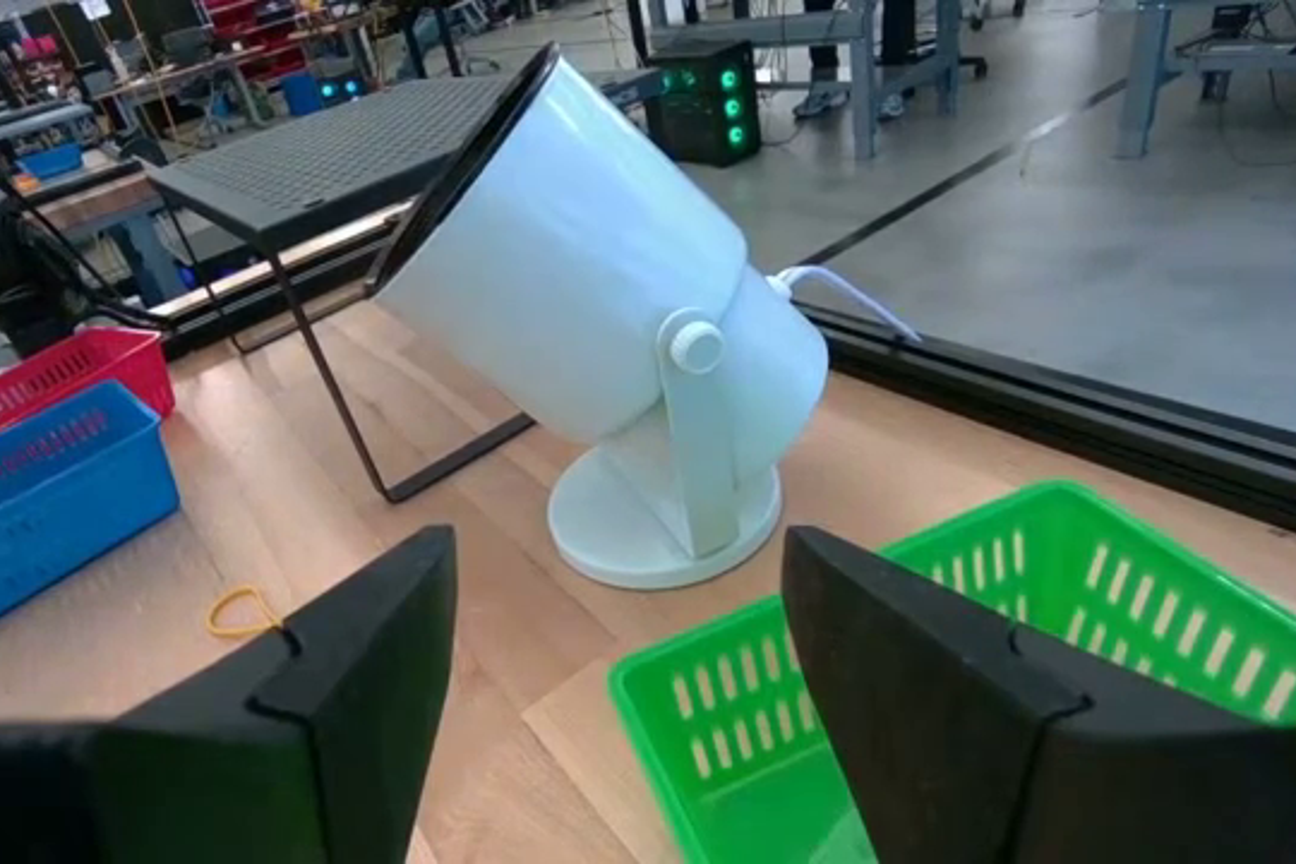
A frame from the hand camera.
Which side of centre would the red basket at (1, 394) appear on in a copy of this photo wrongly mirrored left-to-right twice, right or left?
left
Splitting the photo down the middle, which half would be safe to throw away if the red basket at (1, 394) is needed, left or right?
right
